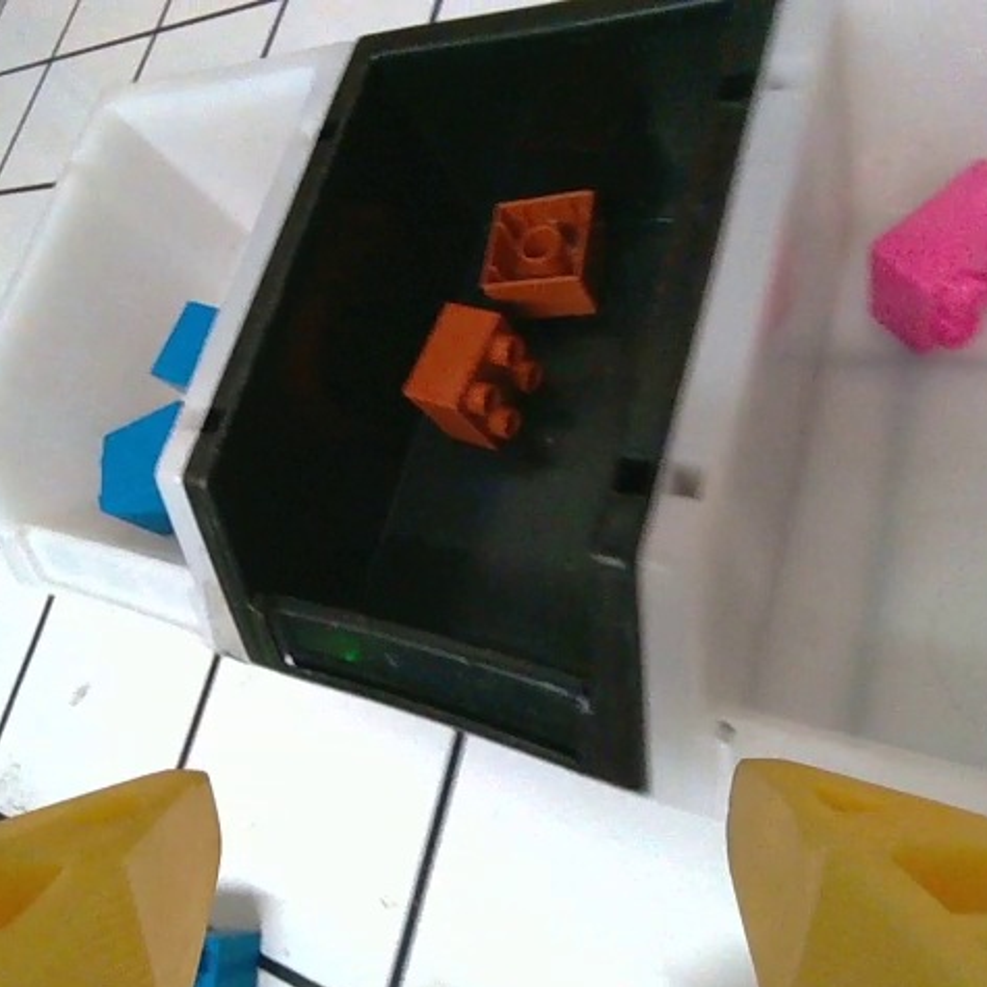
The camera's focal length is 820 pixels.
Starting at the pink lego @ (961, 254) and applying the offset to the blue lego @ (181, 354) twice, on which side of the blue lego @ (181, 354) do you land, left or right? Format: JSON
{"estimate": "left"}
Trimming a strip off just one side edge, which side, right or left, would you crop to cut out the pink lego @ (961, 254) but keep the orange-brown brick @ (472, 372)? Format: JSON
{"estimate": "right"}
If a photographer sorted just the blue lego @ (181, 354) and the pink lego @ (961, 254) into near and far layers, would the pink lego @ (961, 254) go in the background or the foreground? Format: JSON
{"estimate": "the foreground"}
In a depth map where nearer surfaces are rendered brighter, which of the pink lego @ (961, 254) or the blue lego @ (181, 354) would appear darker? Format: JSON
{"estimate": "the blue lego"}
